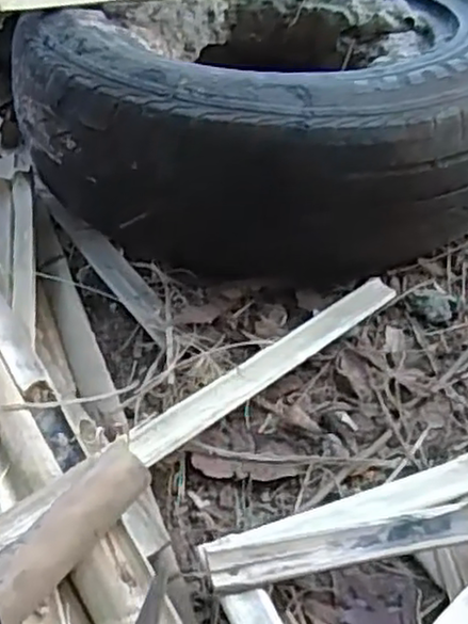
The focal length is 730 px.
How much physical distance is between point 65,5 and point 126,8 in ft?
0.308

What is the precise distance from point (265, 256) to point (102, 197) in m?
0.169

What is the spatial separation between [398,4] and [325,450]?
575mm

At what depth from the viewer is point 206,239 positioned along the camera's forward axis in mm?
688

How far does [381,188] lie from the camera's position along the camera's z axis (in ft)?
2.088

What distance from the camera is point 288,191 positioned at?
2.073 feet

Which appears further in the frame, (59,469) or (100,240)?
(100,240)

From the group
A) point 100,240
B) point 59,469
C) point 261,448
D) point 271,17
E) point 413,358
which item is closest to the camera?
point 59,469

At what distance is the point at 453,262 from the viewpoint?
0.775m

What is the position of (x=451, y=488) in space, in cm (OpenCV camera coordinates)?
(16.5, 13.3, 59.0)

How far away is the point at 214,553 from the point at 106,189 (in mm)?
353

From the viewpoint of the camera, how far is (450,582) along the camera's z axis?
545mm

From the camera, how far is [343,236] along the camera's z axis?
2.214 feet

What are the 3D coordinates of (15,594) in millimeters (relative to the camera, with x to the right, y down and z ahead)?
(-129, 165, 434)

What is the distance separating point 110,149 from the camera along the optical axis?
2.127ft

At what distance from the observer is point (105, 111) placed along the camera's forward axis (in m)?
0.629

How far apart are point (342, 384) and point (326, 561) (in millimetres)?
183

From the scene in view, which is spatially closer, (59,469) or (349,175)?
(59,469)

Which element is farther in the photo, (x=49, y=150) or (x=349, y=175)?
(x=49, y=150)

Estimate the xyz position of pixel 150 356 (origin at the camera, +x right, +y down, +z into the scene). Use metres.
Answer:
(-0.076, 0.040, 0.666)

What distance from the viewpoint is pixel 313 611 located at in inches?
20.54

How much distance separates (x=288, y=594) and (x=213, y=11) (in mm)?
714

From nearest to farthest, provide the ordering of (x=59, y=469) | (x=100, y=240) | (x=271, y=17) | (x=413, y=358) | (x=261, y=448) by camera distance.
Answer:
(x=59, y=469) < (x=261, y=448) < (x=413, y=358) < (x=100, y=240) < (x=271, y=17)
